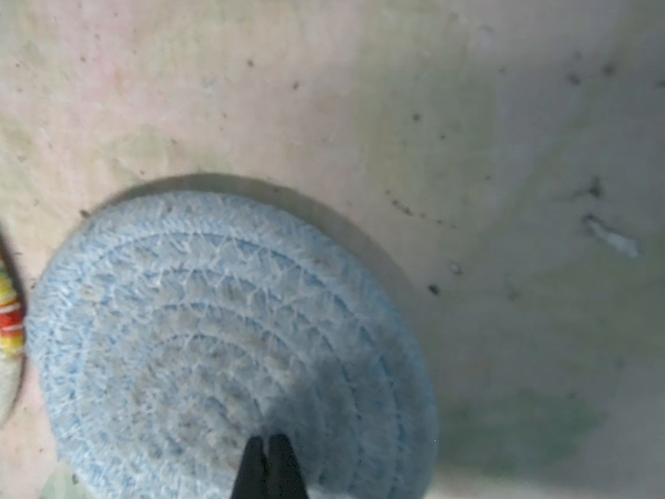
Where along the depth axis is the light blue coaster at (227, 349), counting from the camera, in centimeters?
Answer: 8.9
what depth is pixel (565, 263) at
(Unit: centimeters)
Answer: 8.8
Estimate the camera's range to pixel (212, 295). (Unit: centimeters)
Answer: 8.6
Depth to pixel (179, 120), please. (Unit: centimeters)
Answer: 8.3
